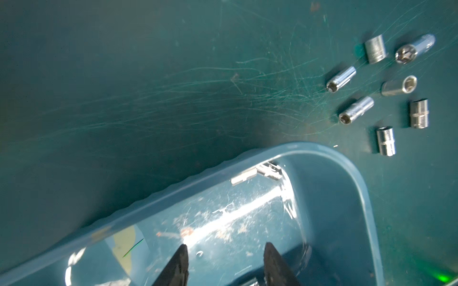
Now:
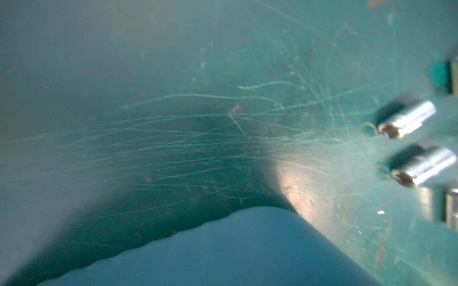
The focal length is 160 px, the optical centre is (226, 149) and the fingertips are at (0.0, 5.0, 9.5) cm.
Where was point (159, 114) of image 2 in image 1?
[187, 81]
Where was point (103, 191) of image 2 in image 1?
[150, 135]
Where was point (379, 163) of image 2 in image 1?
[329, 110]
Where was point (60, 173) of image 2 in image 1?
[122, 122]
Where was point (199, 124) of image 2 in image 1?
[212, 87]
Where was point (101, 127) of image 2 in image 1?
[150, 90]
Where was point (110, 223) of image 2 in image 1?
[154, 159]
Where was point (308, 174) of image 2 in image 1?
[284, 119]
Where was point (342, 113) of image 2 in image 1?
[302, 77]
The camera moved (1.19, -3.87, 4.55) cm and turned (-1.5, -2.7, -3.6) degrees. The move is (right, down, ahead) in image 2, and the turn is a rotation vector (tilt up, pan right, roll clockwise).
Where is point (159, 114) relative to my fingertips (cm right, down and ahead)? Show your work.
In image 1: (187, 81)
Lens distortion: small
Without the rotation = (187, 81) rotated by (1.5, 2.7, 3.6) degrees = (199, 75)
Disparity in x = 199 - 159 = 40 px
Pixels from centre = 199 - 226 = -27 px
Depth = (focal length × move right - pixels from centre × move ahead) / disparity = (160 × 1.19 - (-27) × 4.55) / 40 = (190.4 - (-122.85)) / 40 = 313.25 / 40 = 7.8 cm
Right of the camera = (x - centre x) × depth / focal length = (159 - 226) × 7.8 / 160 = -3.3 cm
Down from the camera = (y - centre y) × depth / focal length = (114 - 149) × 7.8 / 160 = -1.7 cm
From the fingertips = (right, down, depth) - fingertips = (-3.3, -1.7, 7.8) - (0.0, 5.0, 9.5) = (-3.3, -6.7, -1.7) cm
Between the fingers? no
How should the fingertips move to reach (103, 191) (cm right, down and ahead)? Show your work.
In image 1: (150, 135)
Lens distortion: small
Without the rotation = (150, 135) rotated by (1.5, 2.7, 3.6) degrees = (160, 127)
Disparity in y = 127 - 191 = -64 px
Pixels from centre = 127 - 149 = -22 px
Depth = (focal length × move down - pixels from centre × move ahead) / disparity = (160 × (-3.87) - (-22) × 4.55) / (-64) = (-619.2 - (-100.1)) / (-64) = -519.1 / (-64) = 8.1 cm
Right of the camera = (x - centre x) × depth / focal length = (103 - 226) × 8.1 / 160 = -6.2 cm
Down from the camera = (y - centre y) × depth / focal length = (191 - 149) × 8.1 / 160 = 2.1 cm
From the fingertips = (right, down, depth) - fingertips = (-6.2, 2.1, 8.1) - (0.0, 5.0, 9.5) = (-6.2, -2.9, -1.4) cm
Between the fingers? no
